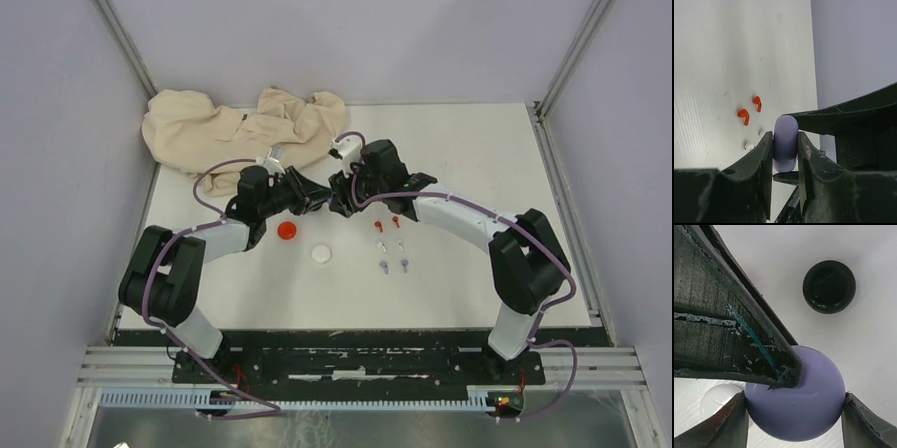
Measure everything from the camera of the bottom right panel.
- the black disc at pixel (829, 286) - width: 48 mm
- viewer distance to the black disc at pixel (829, 286): 254 mm
